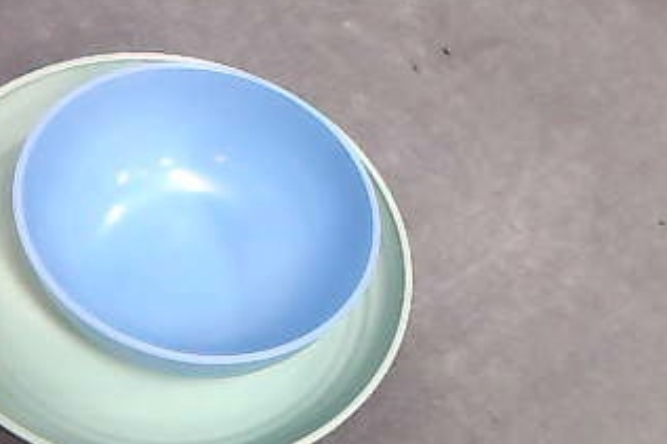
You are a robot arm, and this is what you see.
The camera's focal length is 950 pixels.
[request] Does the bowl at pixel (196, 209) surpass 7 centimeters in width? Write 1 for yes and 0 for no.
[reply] 1
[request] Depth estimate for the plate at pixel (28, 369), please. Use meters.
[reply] Roughly 0.366 meters.
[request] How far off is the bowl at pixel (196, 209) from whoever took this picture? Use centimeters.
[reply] The camera is 42.1 centimeters from the bowl at pixel (196, 209).
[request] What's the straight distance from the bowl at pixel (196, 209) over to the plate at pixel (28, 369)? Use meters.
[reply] ~0.102 meters
